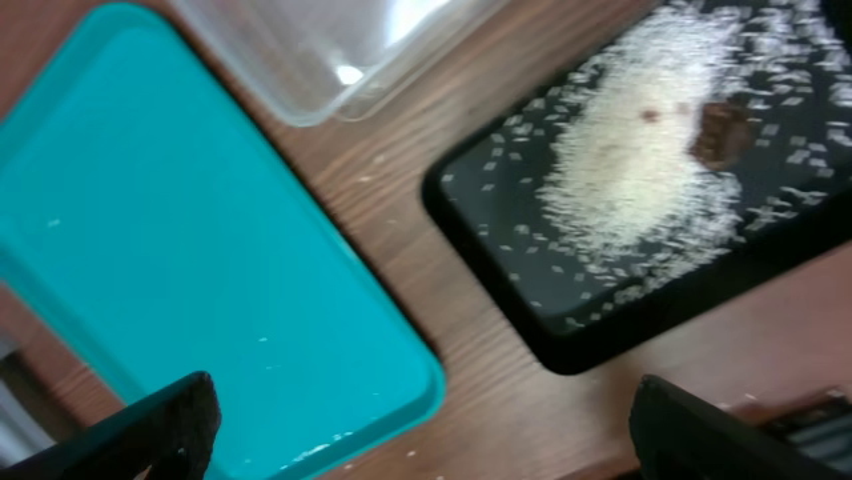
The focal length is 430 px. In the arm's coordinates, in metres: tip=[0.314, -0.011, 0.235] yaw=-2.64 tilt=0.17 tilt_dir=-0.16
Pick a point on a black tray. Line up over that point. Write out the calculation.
Black tray: pixel (527, 280)
Spot straight below the gripper: (467, 182)
Gap right in the image ≈ 0.050 m
Gap up in the image ≈ -0.075 m
Image right, in the arm's axes = (cos(yaw), sin(yaw)) = (cos(-2.64), sin(-2.64)) = (-0.877, -0.481)
Image up, in the arm's axes = (-sin(yaw), cos(yaw)) = (0.481, -0.877)
Move = gap right * image right + gap up * image up = 0.050 * (-0.877, -0.481) + (-0.075) * (0.481, -0.877) = (-0.080, 0.042) m
New position = tip + move = (0.314, -0.011) + (-0.080, 0.042) = (0.234, 0.031) m
Length of the move = sqrt((-0.080)^2 + 0.042^2) = 0.090 m
Already lined up (within 0.02 m)? 0.090 >= 0.02, so no
